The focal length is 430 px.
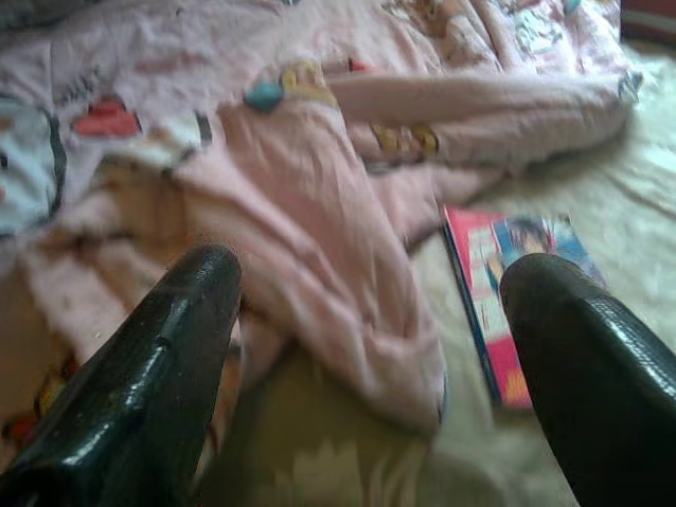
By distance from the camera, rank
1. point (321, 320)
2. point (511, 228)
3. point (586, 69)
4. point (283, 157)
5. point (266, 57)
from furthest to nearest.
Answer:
point (586, 69) > point (266, 57) > point (511, 228) > point (283, 157) > point (321, 320)

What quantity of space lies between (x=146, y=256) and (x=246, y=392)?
124 millimetres

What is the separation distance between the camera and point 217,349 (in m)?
0.09

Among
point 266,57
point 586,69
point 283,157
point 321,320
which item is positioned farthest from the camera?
point 586,69

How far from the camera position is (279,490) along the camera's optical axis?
12.24 inches

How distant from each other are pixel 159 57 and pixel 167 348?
0.55 m

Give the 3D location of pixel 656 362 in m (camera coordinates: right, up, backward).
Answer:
(0.046, -0.016, -0.061)

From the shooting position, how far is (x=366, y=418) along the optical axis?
1.032ft

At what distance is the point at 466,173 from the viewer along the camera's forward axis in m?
0.49

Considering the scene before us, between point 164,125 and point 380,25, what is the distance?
52.6cm

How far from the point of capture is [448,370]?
1.126 ft

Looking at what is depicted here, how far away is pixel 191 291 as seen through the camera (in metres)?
0.08

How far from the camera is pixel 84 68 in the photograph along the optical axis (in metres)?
0.47

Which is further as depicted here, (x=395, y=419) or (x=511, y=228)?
(x=511, y=228)

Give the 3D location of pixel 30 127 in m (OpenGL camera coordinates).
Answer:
(-0.297, 0.122, -0.409)

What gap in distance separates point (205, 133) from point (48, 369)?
8.93 inches

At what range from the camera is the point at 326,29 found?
2.279ft

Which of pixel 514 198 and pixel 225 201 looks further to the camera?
pixel 514 198

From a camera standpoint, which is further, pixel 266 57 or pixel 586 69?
pixel 586 69

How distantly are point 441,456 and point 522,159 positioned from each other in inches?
14.51

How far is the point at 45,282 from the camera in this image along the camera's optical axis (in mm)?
305

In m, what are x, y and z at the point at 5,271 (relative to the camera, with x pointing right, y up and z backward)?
(-0.249, -0.013, -0.317)

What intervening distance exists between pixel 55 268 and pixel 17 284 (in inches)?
1.15
